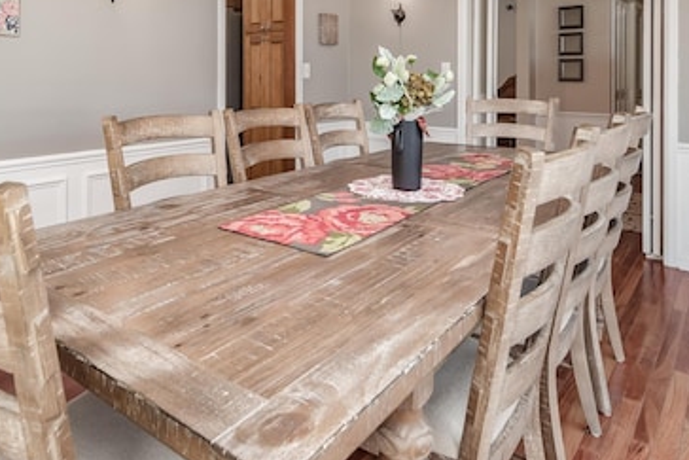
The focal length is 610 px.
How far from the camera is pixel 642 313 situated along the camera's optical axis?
3254 mm

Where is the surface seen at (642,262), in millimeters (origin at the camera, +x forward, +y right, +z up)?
(4165, 1894, -209)

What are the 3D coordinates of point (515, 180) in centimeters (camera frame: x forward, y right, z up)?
(101, 27, 8)

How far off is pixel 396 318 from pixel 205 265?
46cm

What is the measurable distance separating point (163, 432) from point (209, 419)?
2.7 inches

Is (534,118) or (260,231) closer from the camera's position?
(260,231)

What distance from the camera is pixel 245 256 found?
4.40ft

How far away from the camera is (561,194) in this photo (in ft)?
3.70

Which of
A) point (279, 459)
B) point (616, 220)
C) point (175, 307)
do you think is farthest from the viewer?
point (616, 220)

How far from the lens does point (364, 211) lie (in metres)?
1.77

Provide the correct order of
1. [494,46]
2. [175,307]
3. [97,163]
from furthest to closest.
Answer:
[494,46] > [97,163] > [175,307]

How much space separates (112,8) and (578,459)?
3030 mm

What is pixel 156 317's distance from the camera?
1.00 metres

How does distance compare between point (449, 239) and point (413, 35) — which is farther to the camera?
point (413, 35)

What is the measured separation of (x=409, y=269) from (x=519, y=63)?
21.0ft

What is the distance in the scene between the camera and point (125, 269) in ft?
4.03

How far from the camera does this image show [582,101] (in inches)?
277

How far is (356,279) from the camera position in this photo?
1.21m

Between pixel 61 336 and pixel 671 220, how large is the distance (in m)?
3.99

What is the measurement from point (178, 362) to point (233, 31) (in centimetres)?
559

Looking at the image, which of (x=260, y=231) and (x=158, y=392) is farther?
(x=260, y=231)

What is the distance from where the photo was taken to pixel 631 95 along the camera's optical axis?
7361 millimetres

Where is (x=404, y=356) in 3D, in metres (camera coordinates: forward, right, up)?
(0.90, 0.08, -0.18)
